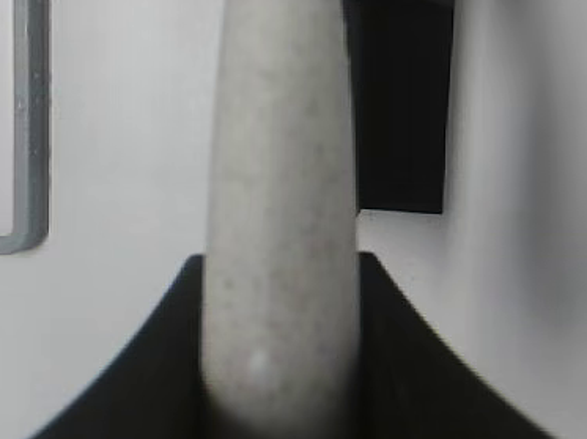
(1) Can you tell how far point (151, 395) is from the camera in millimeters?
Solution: 82 mm
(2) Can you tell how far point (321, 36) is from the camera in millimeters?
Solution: 97 mm
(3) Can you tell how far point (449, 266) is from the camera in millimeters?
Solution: 292 mm
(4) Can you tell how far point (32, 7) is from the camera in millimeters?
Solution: 298 mm
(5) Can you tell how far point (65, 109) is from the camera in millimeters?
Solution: 308 mm
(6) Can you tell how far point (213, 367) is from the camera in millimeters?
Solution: 92 mm
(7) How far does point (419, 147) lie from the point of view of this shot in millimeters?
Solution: 282 mm
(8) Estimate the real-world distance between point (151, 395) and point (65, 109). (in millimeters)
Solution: 247 mm
